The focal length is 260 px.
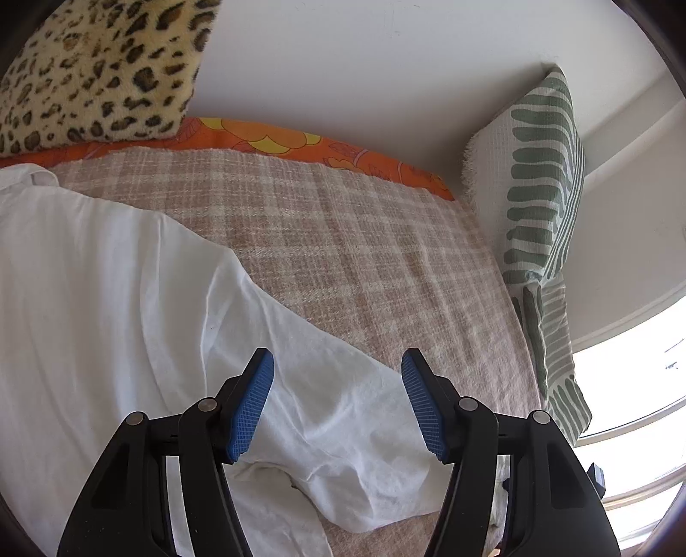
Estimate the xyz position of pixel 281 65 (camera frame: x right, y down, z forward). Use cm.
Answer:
(-6.9, -27.1, 23.8)

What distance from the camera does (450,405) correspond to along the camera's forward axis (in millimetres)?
72

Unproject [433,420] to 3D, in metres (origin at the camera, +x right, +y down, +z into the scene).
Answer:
(0.030, 0.043, 0.071)

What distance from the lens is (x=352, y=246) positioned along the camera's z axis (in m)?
0.23

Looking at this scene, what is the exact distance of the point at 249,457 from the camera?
0.376 ft

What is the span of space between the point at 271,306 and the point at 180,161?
0.14m

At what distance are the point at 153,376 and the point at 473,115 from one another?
62.8cm

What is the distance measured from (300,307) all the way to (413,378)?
0.322 feet

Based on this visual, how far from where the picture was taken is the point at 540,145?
371 millimetres

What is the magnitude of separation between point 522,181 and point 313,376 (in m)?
0.56

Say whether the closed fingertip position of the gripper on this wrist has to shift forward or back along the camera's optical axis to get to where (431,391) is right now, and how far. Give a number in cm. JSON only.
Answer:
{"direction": "back", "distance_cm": 5.2}

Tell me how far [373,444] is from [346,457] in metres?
0.03

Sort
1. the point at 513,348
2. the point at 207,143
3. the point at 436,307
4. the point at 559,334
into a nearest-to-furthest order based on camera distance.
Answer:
the point at 207,143 → the point at 436,307 → the point at 513,348 → the point at 559,334

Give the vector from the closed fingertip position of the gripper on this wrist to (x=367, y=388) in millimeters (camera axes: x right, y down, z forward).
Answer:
(21, 39, 42)

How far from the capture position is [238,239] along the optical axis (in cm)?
16.9

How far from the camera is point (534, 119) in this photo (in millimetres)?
355

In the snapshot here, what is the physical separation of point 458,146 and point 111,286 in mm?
639

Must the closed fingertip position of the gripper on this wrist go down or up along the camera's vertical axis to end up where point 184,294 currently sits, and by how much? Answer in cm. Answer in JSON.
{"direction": "up", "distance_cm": 2.8}

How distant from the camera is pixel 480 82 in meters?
0.33

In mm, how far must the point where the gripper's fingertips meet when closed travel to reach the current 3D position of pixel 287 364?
39

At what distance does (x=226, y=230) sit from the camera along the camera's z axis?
0.547 ft

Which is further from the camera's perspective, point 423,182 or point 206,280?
point 423,182

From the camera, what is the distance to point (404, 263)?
256 millimetres

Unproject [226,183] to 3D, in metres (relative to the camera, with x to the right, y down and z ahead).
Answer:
(-0.087, -0.078, 0.182)

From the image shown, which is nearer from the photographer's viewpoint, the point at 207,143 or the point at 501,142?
the point at 207,143

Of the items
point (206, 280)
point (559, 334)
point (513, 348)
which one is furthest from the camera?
point (559, 334)

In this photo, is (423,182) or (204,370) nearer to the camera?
(204,370)
